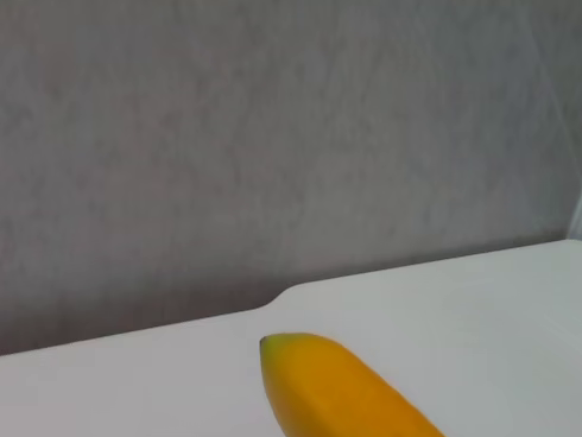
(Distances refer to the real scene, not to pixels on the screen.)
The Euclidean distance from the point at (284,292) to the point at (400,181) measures fifteen centimetres.
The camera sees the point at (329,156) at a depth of sixty-one centimetres.
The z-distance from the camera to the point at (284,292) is sixty-four centimetres.
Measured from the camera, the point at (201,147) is fifty-five centimetres away.
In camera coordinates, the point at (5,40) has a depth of forty-six centimetres.
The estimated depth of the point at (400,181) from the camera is sixty-five centimetres.
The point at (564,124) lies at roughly seventy centimetres from the camera.
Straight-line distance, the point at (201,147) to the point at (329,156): eleven centimetres.
